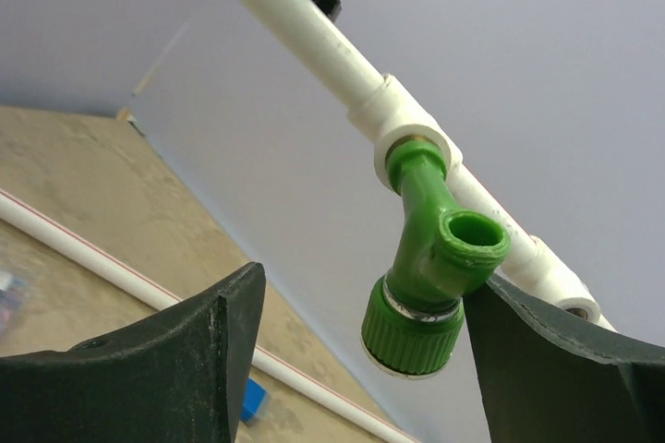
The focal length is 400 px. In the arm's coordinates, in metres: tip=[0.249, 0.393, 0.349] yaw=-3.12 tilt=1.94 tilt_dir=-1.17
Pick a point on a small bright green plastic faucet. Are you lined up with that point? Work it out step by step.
Small bright green plastic faucet: pixel (453, 249)
Going straight down, the gripper lands at: (362, 269)
Gap right in the picture ≈ -0.002 m
Gap up in the picture ≈ -0.042 m, after correcting for the viewing angle (in raw pixels, the point is above the landing spot)
Picture right, in the arm's axes = (cos(yaw), sin(yaw)) = (cos(-3.12), sin(-3.12)) = (-1.000, -0.022)
Picture up, in the arm's axes = (-sin(yaw), cos(yaw)) = (0.022, -1.000)
Move = gap right · picture right + gap up · picture up = -0.002 · (-1.000, -0.022) + (-0.042) · (0.022, -1.000) = (0.001, 0.042) m
Target = tip + move = (0.249, 0.393) + (0.001, 0.042) = (0.250, 0.435) m
Distance to move = √(0.001² + 0.042²) = 0.042 m
Lined up (within 0.02 m)? 0.042 ≥ 0.02, so no
